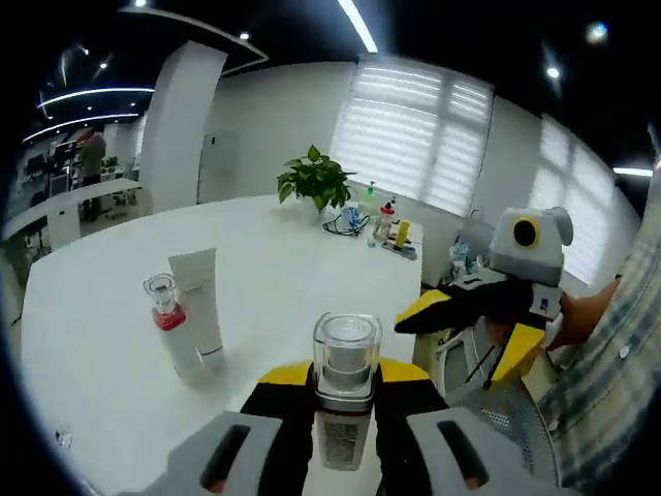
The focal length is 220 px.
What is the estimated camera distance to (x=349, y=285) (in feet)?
1.917

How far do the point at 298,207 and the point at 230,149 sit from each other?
2.299m

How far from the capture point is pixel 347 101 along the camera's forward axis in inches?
81.07

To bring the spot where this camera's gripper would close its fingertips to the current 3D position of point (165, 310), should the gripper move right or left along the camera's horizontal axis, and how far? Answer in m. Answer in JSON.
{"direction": "left", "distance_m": 0.187}

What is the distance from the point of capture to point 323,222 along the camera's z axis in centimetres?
109.6

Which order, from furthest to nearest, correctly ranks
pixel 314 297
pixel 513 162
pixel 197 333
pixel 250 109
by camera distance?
pixel 250 109 → pixel 513 162 → pixel 314 297 → pixel 197 333

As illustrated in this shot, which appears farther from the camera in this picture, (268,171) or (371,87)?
(268,171)

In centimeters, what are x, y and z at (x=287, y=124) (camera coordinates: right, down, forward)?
(-68.3, -176.2, 233.9)

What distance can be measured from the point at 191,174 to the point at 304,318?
2.825m

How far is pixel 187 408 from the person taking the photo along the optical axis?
0.603 ft

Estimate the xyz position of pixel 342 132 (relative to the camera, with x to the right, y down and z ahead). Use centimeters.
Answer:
(1.6, -149.0, 220.5)

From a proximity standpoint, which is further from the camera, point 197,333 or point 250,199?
point 250,199

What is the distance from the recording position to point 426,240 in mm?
2254

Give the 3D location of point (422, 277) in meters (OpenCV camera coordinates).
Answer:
(0.945, 0.176, 2.395)

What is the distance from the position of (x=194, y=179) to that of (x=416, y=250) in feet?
9.191

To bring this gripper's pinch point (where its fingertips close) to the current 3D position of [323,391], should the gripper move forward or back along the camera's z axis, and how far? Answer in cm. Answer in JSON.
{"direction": "back", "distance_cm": 3.6}

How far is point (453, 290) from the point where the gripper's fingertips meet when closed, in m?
0.097

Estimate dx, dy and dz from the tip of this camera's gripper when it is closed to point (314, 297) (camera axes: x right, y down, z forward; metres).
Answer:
(-0.059, 0.031, 0.378)

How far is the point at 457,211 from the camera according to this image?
2.077 metres

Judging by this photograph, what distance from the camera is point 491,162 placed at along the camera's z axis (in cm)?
178.4

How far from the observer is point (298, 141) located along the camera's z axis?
7.766 ft

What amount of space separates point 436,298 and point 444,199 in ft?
7.587

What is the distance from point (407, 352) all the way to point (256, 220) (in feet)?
2.690

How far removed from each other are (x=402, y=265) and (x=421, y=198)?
1.646 meters

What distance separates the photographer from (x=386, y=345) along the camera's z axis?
1.308 feet

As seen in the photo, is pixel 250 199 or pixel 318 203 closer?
pixel 318 203

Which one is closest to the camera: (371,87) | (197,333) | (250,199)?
(197,333)
